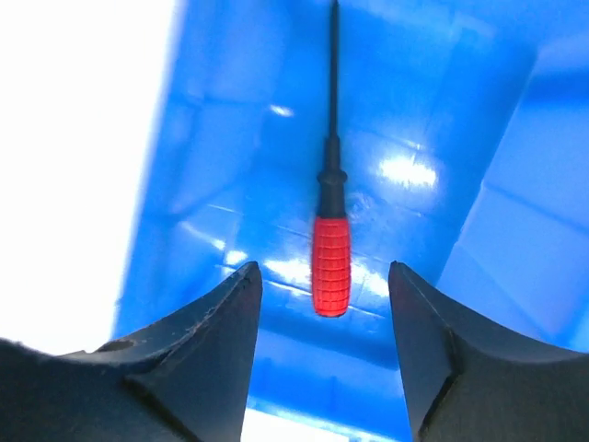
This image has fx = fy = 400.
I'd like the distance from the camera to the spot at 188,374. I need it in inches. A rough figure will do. The depth is 3 in.
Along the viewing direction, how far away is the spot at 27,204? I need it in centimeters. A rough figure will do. Depth: 25 cm.
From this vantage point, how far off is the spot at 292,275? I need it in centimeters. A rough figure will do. Estimated at 24 cm.
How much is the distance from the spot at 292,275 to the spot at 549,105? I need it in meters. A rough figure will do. I'd say 0.16 m.
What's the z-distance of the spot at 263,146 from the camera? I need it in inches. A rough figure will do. Somewhere near 9 in.
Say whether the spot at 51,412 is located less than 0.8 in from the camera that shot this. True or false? false
